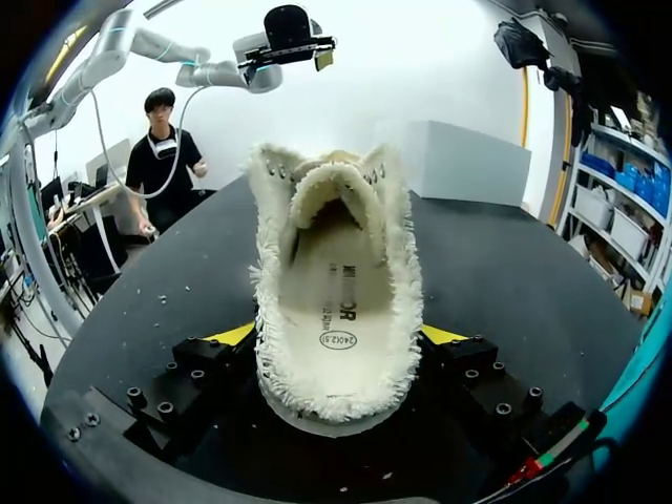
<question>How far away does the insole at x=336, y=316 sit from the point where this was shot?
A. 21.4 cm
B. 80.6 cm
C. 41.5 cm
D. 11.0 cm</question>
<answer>D.</answer>
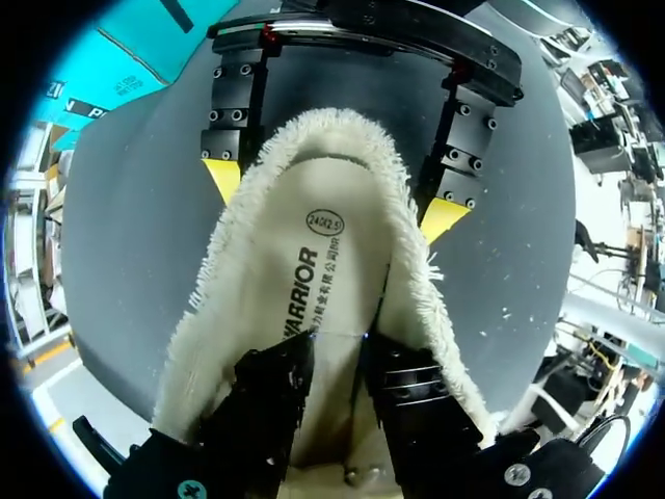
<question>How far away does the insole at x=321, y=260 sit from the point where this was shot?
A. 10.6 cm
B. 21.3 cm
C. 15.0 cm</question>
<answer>A.</answer>
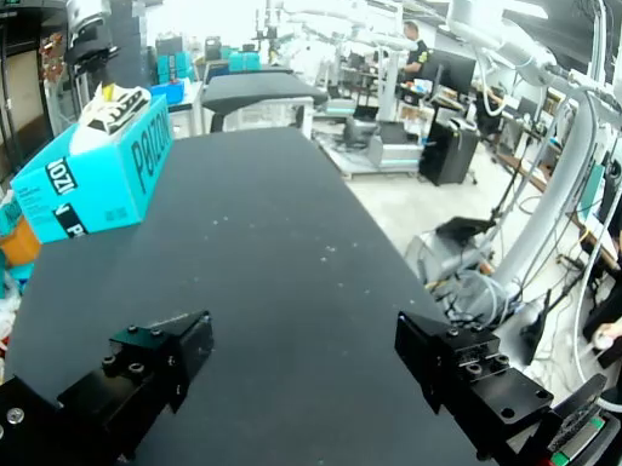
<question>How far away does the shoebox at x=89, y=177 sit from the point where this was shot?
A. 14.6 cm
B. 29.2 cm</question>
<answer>B.</answer>
